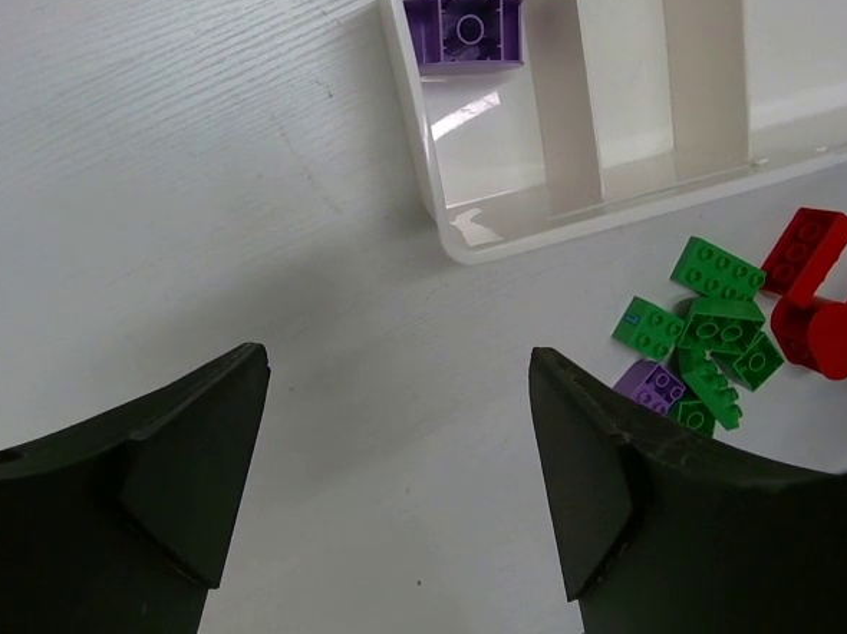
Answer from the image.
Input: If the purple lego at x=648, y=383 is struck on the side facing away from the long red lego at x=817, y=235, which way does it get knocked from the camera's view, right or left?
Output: right
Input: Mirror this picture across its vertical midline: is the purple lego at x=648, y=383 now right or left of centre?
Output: left
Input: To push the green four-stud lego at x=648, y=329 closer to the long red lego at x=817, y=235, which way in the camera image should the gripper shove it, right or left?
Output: right
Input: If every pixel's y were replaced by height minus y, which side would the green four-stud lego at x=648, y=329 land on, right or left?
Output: right
